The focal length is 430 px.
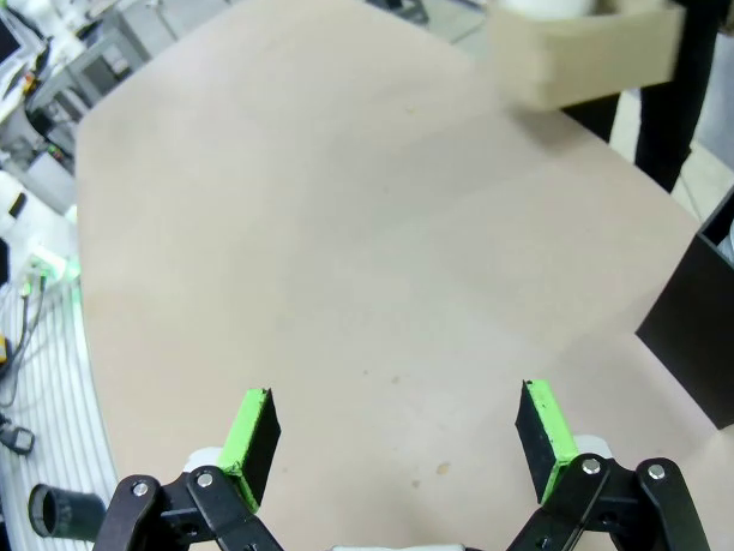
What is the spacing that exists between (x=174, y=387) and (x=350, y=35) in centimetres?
55.3

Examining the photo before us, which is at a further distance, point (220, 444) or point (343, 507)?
point (220, 444)

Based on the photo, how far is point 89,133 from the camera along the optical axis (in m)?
0.748

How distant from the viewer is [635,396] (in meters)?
0.276

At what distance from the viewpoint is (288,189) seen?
18.74 inches

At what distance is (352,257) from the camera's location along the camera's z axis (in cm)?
40.8

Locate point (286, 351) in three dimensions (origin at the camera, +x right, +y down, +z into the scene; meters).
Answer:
(-0.072, 0.067, 0.380)

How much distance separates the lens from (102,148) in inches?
27.09

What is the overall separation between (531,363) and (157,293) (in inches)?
15.64

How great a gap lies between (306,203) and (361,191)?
0.061 metres

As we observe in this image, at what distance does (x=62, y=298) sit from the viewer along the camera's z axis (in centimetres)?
73.7

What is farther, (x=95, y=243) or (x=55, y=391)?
(x=55, y=391)

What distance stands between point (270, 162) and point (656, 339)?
445 millimetres

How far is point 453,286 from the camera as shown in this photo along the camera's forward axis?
365 mm

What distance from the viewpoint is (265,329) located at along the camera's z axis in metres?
0.398

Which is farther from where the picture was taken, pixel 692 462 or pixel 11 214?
pixel 11 214

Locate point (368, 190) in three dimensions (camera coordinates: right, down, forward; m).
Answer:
(0.002, -0.087, 0.442)
